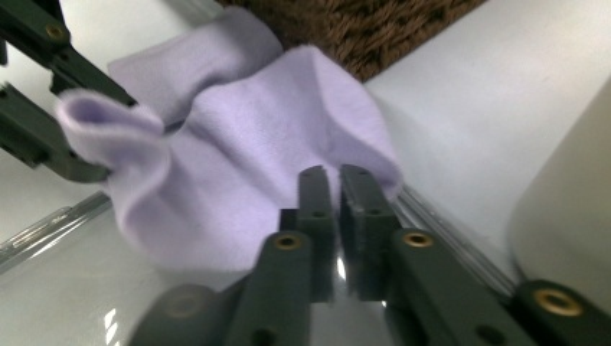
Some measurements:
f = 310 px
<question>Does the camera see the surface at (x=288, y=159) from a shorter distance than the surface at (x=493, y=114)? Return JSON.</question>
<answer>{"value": true}</answer>
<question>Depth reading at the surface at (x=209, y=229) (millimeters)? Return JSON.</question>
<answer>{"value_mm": 101}</answer>
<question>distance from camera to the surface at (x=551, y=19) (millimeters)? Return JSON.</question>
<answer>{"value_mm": 160}</answer>
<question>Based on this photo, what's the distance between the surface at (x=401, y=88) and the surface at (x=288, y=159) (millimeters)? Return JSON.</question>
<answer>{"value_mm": 76}</answer>
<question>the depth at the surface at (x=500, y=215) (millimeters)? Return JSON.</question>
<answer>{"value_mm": 113}</answer>
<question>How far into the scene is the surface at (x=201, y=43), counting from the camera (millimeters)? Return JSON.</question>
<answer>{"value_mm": 164}</answer>
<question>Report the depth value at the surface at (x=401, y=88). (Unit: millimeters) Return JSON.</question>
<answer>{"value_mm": 154}</answer>
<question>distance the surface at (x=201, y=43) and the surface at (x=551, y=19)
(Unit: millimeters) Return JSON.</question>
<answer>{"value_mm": 182}</answer>
